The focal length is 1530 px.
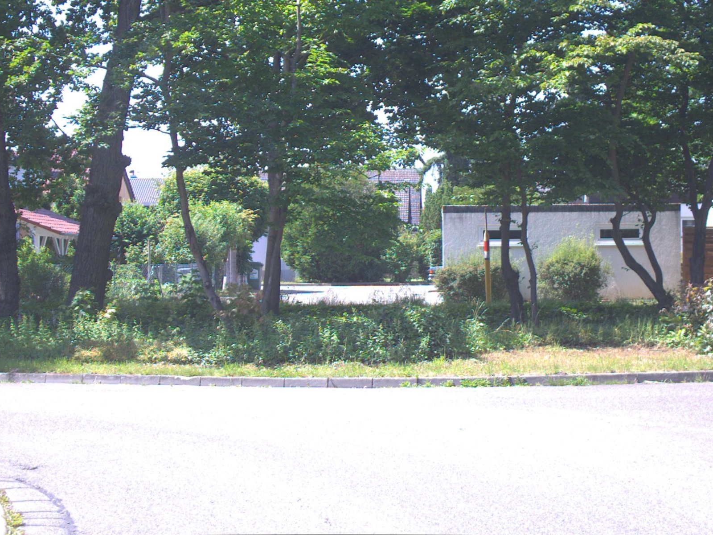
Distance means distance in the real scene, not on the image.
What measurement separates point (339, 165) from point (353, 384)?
3757 mm

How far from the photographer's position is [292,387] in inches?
691

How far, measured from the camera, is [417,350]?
61.4 feet

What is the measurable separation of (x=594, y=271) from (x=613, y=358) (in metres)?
16.9

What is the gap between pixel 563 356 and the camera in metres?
19.1

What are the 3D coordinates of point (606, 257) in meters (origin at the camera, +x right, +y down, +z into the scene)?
(5.85, -0.25, 35.82)

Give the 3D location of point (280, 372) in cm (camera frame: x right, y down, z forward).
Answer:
(-89, 122, 1787)

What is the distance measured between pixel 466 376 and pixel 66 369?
194 inches

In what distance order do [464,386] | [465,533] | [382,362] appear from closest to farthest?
1. [465,533]
2. [464,386]
3. [382,362]

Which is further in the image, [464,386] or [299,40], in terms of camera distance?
[299,40]

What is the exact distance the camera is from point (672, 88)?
2618 cm

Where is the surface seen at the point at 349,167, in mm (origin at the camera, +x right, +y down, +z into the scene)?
(-99, -1314, 20178)

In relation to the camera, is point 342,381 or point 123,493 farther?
point 342,381

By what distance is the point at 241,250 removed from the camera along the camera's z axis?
5211 cm

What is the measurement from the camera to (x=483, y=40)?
25236 mm

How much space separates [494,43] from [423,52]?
3.04 meters

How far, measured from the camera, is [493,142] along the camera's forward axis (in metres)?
22.5

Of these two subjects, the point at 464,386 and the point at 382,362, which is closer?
the point at 464,386

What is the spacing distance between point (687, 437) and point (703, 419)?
4.96ft

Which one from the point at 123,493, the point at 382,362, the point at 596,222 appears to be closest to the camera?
the point at 123,493

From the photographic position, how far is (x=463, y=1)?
986 inches

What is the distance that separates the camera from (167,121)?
61.8 ft

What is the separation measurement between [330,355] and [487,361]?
191 cm
